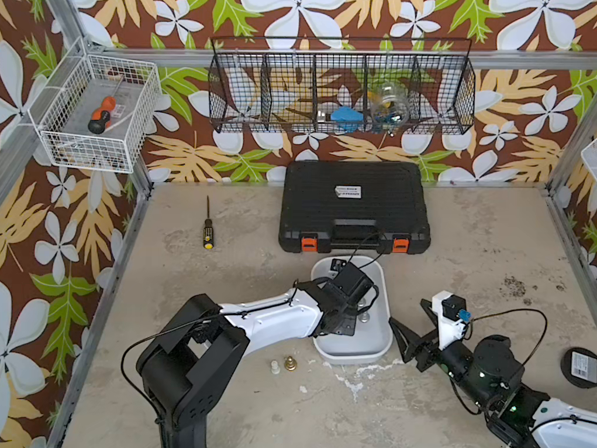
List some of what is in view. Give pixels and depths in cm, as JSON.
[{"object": "black tool case", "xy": [334, 205], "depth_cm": 110.3}, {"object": "yellow black screwdriver", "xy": [208, 227], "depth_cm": 111.2}]
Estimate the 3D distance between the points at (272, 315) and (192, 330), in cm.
11.2
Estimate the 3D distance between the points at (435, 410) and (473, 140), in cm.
69.5
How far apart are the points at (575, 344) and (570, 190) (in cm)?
48.0
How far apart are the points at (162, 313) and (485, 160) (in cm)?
93.2
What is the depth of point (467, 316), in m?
0.663
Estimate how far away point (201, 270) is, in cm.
105.4
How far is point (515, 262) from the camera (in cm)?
107.3
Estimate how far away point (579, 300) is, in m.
1.010
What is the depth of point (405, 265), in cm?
105.8
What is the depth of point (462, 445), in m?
0.809
